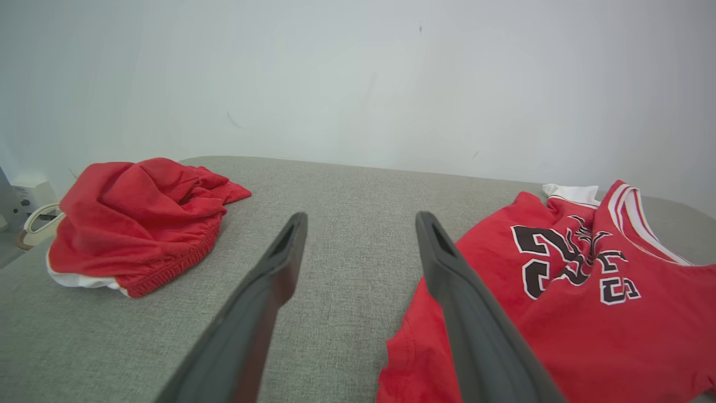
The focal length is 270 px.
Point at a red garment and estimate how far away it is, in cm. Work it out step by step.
Position in the image: (137, 230)
Endpoints: (132, 297), (164, 158)
Size in the image = √((164 - 132)² + (297 - 158)²) = 143 px
Physical size ≈ 11.8 cm
Depth = focal length · physical size / size in the image = 270 · 11.8 / 143 = 22.3 cm
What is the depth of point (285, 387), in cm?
16.5
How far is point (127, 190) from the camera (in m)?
0.203
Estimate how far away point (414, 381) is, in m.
0.161
